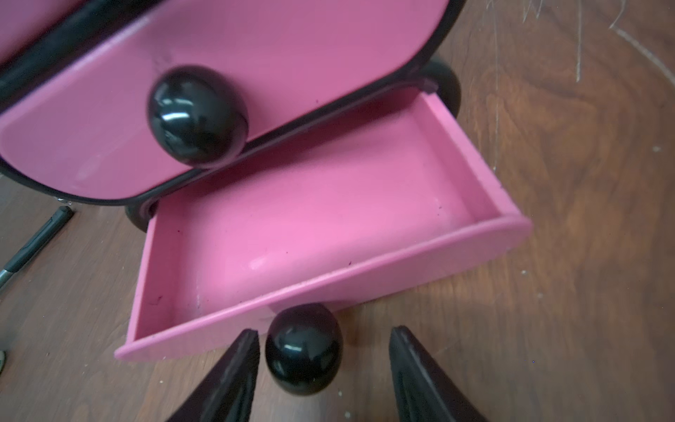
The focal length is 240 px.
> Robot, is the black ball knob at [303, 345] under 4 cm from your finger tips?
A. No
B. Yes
B
